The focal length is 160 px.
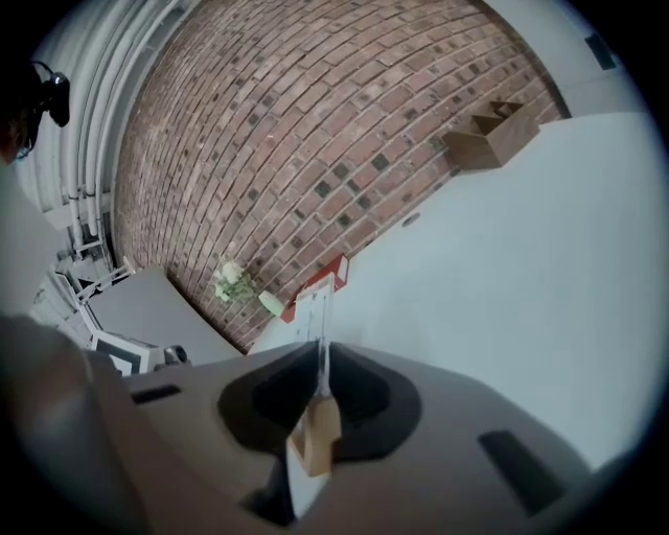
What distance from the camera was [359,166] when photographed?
40.3cm

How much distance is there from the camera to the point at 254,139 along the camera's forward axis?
406mm

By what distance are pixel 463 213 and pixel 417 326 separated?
0.710 ft

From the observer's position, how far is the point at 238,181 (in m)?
0.475

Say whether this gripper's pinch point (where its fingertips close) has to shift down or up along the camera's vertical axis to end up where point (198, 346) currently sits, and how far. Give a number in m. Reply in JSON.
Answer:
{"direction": "down", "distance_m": 0.387}

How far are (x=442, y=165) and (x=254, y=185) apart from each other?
0.593 m

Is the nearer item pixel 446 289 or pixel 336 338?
pixel 446 289

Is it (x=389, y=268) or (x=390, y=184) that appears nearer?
(x=389, y=268)

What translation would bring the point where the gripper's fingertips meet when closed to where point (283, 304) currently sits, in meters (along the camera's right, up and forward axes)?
(-0.168, -0.099, 0.503)

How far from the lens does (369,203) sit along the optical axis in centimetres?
44.1

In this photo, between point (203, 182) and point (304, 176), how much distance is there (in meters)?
0.440

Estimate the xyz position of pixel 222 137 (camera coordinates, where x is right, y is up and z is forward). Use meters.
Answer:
(-0.380, 0.467, 0.410)

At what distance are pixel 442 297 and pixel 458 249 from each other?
0.080 m

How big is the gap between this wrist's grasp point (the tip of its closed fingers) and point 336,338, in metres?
0.152

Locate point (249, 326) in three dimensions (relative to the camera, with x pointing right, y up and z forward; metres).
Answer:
(-0.435, -0.334, 0.797)

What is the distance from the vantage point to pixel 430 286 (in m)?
0.174

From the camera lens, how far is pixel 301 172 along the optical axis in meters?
0.437

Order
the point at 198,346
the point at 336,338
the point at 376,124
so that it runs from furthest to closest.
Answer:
the point at 198,346
the point at 376,124
the point at 336,338

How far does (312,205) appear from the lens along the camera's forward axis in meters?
0.475

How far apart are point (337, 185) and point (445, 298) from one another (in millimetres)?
413

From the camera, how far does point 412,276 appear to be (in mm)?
217

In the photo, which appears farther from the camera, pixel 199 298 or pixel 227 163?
pixel 199 298

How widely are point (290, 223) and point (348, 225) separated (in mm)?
194

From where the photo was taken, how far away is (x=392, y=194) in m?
0.418

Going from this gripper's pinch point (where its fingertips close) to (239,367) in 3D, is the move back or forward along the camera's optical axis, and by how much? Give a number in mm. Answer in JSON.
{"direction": "back", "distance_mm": 43}

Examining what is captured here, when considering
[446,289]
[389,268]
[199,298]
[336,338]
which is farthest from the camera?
[199,298]

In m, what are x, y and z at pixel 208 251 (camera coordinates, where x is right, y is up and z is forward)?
(-0.553, 0.071, 0.632)
